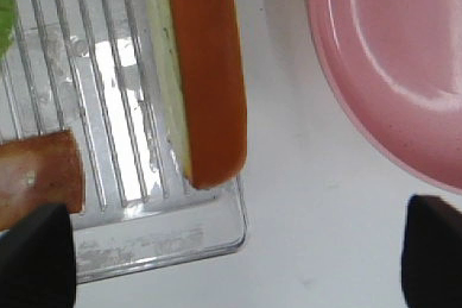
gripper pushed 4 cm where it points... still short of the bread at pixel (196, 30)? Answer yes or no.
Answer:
yes
